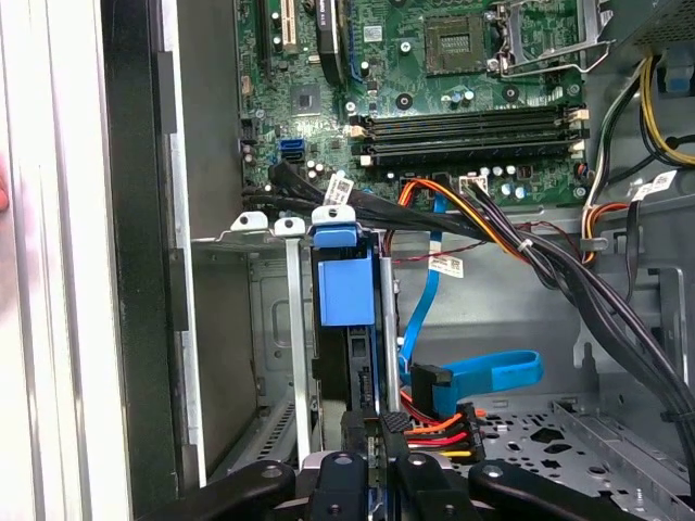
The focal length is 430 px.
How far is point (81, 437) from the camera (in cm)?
34.8
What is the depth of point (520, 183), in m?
0.30
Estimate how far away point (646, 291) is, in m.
0.27
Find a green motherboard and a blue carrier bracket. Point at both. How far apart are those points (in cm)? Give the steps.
Green motherboard: pixel (420, 56), depth ≈ 30.9 cm
Blue carrier bracket: pixel (442, 385), depth ≈ 18.7 cm
Offset in the image plane ≈ 20.4 cm
Depth offset = 30.9 - 18.7 = 12.2 cm
Total distance = √(offset in the image plane² + depth offset²) = √(20.4² + 12.2²) = 23.8 cm
